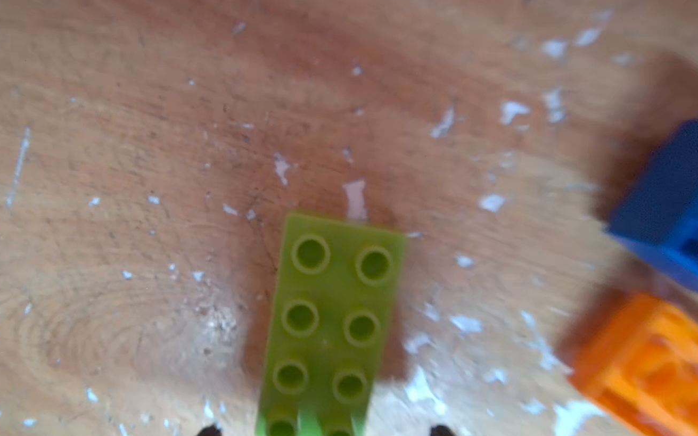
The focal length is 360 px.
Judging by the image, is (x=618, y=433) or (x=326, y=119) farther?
(x=618, y=433)

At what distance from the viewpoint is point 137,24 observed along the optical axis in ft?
0.290

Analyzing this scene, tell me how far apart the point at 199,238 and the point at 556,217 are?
10.0 cm

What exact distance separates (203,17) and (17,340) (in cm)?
10.3

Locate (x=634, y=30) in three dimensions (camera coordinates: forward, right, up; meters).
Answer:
(0.099, 0.071, 0.044)

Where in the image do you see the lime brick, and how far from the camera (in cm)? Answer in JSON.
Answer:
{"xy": [331, 330], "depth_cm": 9.0}

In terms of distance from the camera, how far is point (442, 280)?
10.6 centimetres

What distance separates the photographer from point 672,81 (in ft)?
0.334

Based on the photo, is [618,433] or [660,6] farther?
[618,433]

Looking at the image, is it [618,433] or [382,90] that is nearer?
[382,90]

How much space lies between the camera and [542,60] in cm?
9.8

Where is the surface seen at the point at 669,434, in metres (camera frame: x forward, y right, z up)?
(0.108, 0.093, -0.059)

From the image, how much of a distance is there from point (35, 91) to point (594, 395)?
6.57 inches

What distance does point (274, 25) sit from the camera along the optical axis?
9.1 cm

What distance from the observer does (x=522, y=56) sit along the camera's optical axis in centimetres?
9.8

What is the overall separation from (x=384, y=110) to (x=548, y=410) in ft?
0.332

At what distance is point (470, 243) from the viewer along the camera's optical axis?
0.105m

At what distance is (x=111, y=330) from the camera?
0.100 meters
